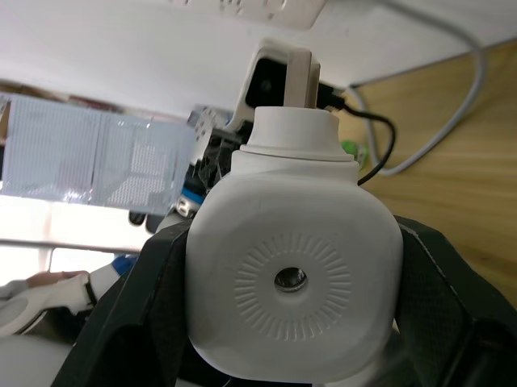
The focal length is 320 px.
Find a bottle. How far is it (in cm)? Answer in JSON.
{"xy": [295, 250], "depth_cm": 7.9}
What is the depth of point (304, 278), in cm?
8.4
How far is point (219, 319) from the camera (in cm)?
8.1
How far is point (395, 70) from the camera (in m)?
0.404
